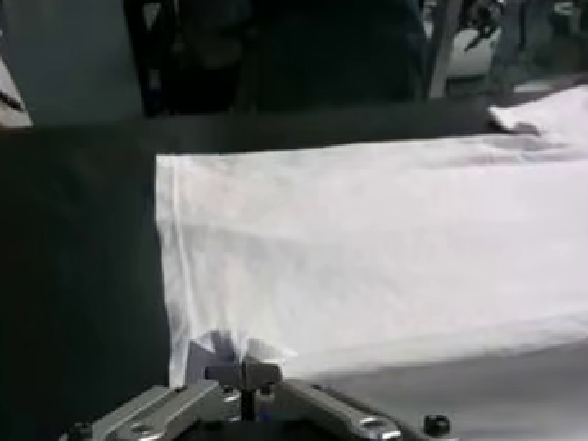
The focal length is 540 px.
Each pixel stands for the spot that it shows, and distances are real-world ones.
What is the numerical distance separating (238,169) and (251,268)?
0.131 meters

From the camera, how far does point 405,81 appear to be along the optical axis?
1.076m

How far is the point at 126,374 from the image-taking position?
0.930ft

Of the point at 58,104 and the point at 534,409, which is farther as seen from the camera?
the point at 58,104

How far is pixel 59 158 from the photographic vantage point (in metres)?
0.470

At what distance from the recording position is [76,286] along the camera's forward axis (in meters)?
0.337

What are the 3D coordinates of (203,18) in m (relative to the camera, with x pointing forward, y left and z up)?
(1.535, 0.260, 0.574)

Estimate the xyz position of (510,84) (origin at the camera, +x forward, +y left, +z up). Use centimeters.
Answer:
(296.1, -109.7, 69.5)

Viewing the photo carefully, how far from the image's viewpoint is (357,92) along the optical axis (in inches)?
44.09

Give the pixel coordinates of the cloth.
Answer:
[223,333]

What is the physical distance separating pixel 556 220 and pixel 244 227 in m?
0.235

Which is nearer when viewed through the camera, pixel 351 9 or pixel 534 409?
pixel 534 409

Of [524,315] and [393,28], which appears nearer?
[524,315]

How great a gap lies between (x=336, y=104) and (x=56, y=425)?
0.996m

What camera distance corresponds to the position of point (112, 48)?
3.223 metres

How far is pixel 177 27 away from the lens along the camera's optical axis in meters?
1.592

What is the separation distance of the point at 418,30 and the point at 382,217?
71.0 centimetres

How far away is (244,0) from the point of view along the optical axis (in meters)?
1.426
